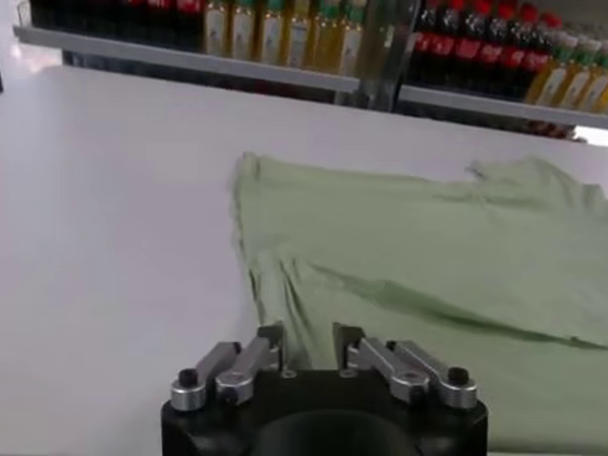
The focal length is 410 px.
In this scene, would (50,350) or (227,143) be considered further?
(227,143)

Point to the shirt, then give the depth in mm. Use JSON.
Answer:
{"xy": [446, 262], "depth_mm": 402}

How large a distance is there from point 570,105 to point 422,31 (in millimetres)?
552

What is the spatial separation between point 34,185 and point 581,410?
486mm

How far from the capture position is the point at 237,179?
44.9cm

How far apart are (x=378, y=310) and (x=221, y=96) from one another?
1.512 feet

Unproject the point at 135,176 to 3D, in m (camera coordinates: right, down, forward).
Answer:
(-0.175, -0.053, 0.417)

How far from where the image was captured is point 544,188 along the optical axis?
1.884ft

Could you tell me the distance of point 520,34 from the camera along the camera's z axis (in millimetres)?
1154

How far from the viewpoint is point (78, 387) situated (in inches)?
9.10

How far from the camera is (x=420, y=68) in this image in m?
1.174

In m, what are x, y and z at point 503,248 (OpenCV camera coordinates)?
(0.211, 0.022, 0.442)

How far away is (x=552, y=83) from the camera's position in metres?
1.239

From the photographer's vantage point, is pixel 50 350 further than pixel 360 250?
No

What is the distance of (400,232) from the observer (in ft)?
1.409

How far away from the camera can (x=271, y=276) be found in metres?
0.332

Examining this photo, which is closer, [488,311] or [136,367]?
[136,367]

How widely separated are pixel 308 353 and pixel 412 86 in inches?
41.66
